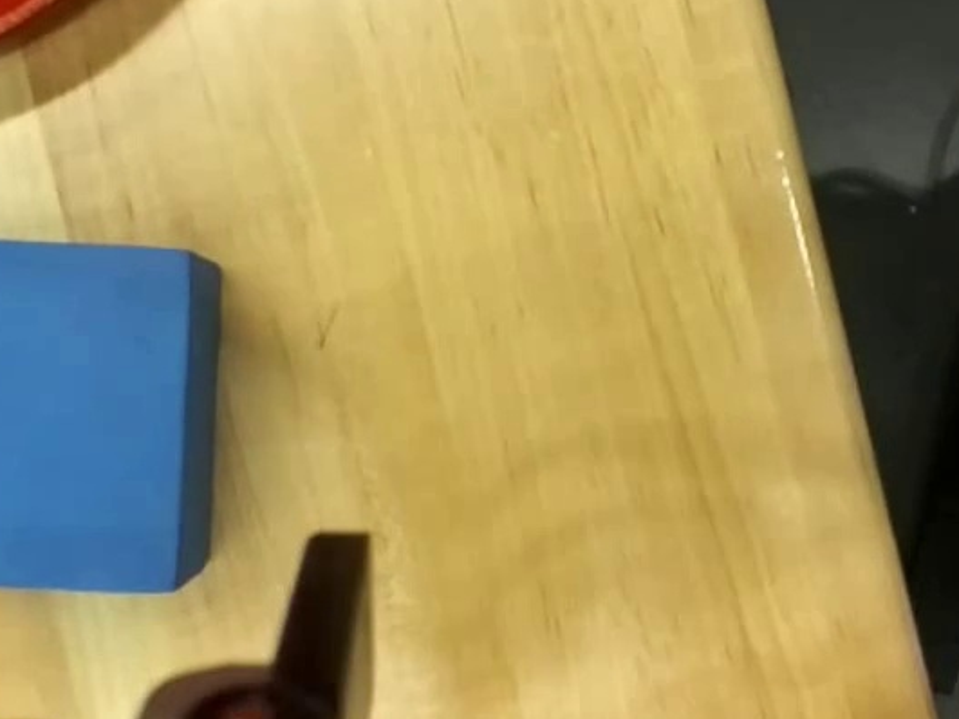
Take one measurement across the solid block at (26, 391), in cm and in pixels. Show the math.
Real size ≈ 7.6 cm
Edges: (20, 589), (32, 242)
Size in the image = √((32 - 20)² + (589 - 242)²) = 347 px
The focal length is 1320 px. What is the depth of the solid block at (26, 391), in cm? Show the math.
Depth = focal length · real size / size in the image = 1320 · 7.6 / 347 = 28.9 cm
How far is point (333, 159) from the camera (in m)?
0.33
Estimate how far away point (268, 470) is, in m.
0.33
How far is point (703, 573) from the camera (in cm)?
33.6
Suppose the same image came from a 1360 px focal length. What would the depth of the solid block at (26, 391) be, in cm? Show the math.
Depth = focal length · real size / size in the image = 1360 · 7.6 / 347 = 29.8 cm
